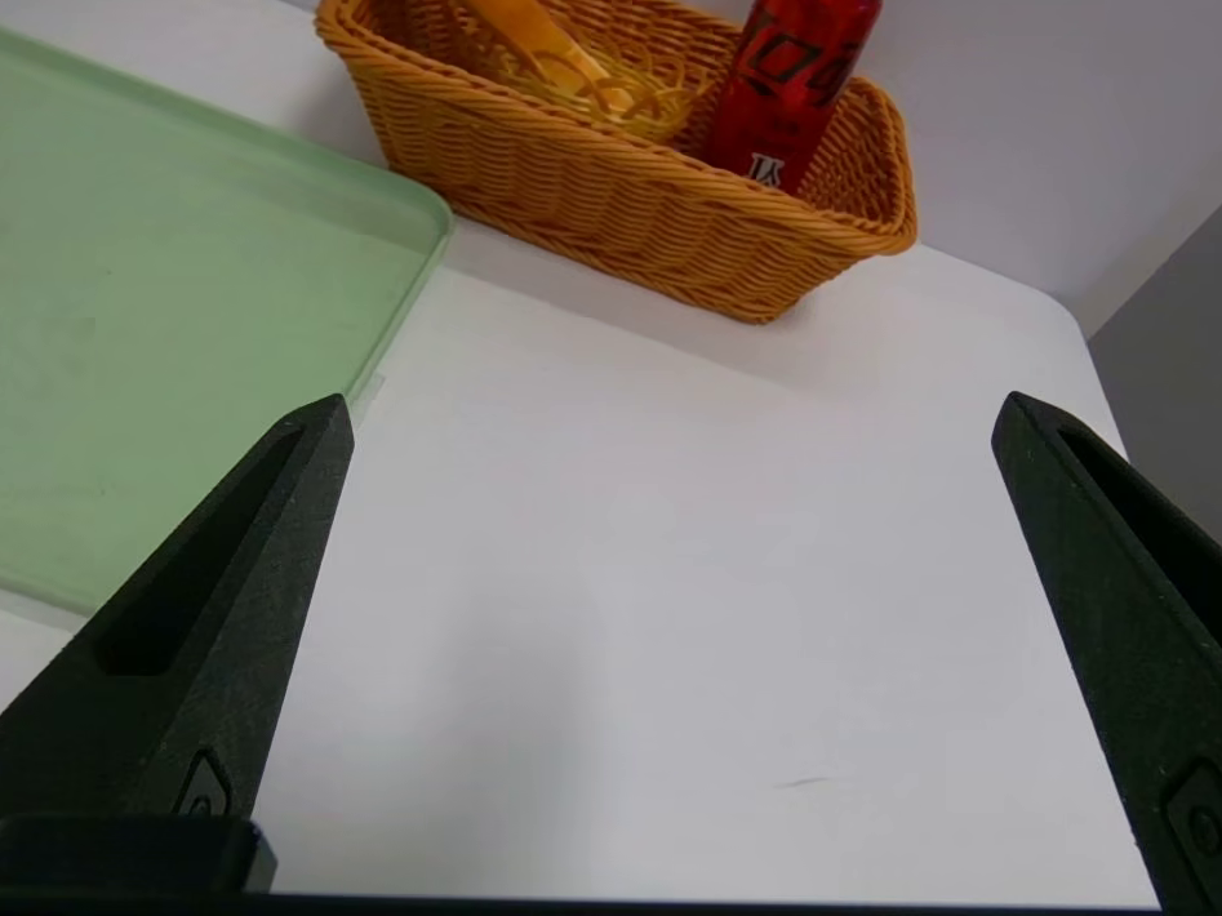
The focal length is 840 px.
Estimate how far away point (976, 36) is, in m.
0.481
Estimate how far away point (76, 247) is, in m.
0.345
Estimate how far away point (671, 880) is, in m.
0.252
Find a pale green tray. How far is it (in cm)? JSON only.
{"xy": [23, 308], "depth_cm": 31.7}
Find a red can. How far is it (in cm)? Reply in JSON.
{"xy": [792, 76], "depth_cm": 38.9}
